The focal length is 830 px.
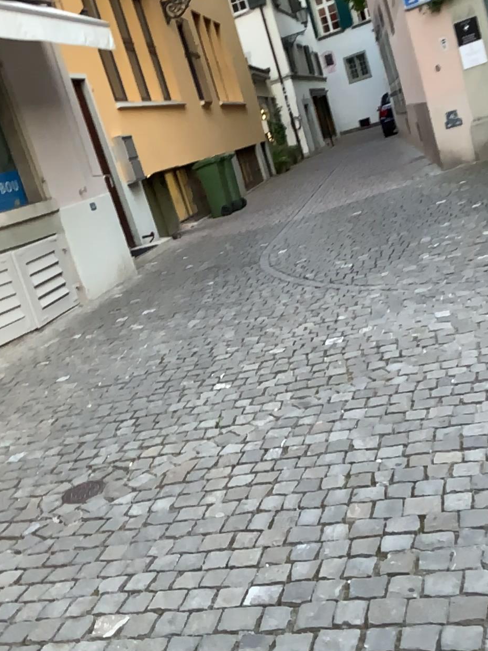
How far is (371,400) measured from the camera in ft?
12.1

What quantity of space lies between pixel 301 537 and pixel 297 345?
2.11m

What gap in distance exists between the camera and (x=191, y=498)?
323 cm

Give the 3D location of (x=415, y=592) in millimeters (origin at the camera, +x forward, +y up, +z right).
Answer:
(2256, -722, 463)

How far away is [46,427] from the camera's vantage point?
4546 mm

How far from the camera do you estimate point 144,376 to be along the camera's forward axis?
4.95 metres

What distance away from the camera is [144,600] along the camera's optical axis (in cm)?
261

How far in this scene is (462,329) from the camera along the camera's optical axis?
14.0 feet

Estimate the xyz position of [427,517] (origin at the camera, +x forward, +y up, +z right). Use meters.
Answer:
(2.61, -0.60, 0.57)

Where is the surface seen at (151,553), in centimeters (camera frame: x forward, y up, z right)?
(289, -78, -31)

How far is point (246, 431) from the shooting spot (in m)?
3.72

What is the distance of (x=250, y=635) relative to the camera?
229 centimetres

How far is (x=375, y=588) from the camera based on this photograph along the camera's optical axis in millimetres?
2327
